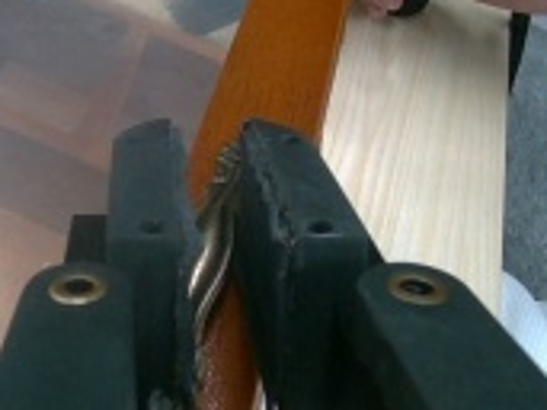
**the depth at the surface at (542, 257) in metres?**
approximately 1.518m

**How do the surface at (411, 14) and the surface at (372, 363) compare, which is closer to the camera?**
the surface at (372, 363)

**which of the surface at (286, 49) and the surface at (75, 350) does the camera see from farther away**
the surface at (286, 49)

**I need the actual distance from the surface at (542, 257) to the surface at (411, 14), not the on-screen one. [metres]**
approximately 1.224m

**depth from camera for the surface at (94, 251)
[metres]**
approximately 0.085m

